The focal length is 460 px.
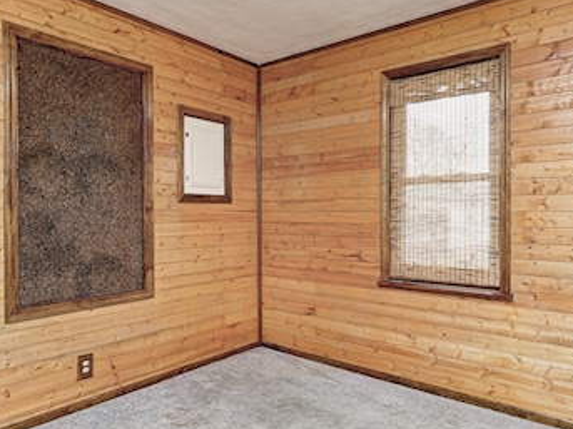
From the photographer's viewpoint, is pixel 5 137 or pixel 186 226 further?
pixel 186 226

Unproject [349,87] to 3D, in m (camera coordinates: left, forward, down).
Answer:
(-0.52, 3.63, -1.01)

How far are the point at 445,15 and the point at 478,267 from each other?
173 centimetres

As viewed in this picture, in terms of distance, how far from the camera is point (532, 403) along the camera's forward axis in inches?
106

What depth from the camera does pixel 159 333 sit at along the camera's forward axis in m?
3.42

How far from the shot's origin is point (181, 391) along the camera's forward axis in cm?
321

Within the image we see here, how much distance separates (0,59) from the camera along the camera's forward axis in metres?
2.61

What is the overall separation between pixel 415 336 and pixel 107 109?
2.64m

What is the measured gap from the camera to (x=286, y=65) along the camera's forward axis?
13.3 feet

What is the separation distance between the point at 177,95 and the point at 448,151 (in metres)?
2.07

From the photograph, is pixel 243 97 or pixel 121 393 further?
pixel 243 97

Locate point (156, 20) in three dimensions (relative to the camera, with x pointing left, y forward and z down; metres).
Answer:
(0.93, 3.34, -1.40)

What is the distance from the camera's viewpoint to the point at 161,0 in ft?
9.91

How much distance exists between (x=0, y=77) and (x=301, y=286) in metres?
2.58

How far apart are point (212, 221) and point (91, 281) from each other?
3.66ft

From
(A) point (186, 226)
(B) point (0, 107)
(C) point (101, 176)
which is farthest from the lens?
(A) point (186, 226)

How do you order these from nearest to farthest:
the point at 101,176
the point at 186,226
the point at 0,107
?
1. the point at 0,107
2. the point at 101,176
3. the point at 186,226

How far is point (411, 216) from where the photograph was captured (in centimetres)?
331

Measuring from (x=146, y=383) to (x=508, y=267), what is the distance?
8.49ft

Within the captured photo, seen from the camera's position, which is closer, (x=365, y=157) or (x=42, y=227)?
(x=42, y=227)

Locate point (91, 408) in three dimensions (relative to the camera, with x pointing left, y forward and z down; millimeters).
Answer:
(1240, 2963, 1238)

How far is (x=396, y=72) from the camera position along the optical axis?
3356mm

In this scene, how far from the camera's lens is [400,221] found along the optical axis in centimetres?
338
